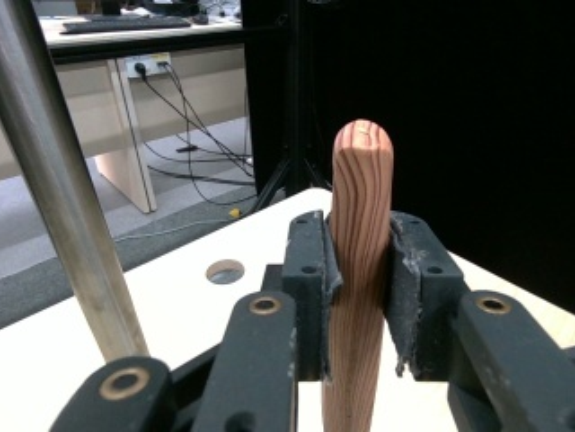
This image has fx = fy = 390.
Pixel [216, 188] appears at a camera distance of 227 centimetres.
Pixel [216, 188] and pixel [487, 220] sit about 155 centimetres from each other.
Along the camera's viewing axis, pixel [74, 117] is 164 centimetres out.
Between pixel [487, 220] and pixel [155, 168], the one lying at greater depth is pixel [155, 168].
A string stretched from pixel [103, 150] to pixel [572, 238] would measure 177 centimetres.
Between pixel [297, 18] and pixel [572, 238], the one closer to the camera is pixel [572, 238].
Pixel [297, 18] lies at a distance from pixel [155, 168] of about 148 centimetres.
